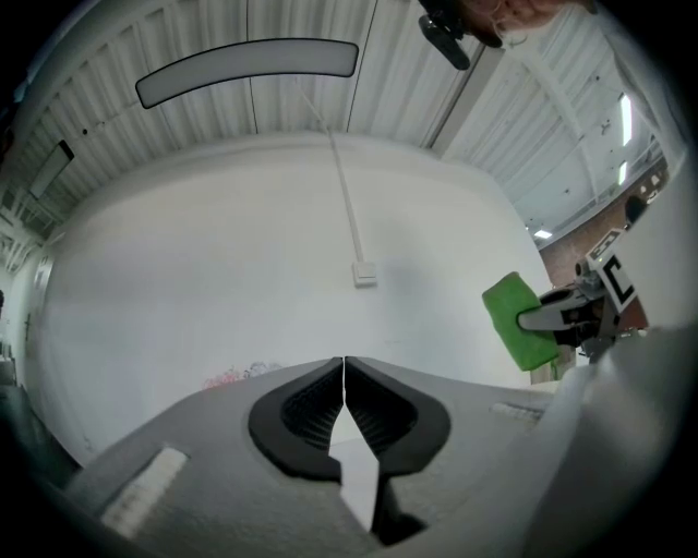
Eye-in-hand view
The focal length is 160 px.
The estimated depth of the spot at x=329, y=242 from the camera is 67.3 centimetres.
Seen from the camera, the spot at x=272, y=250 lies at a depth of 61.9 centimetres.
In this image, the depth of the spot at x=382, y=306 is roughly 60.8 centimetres.
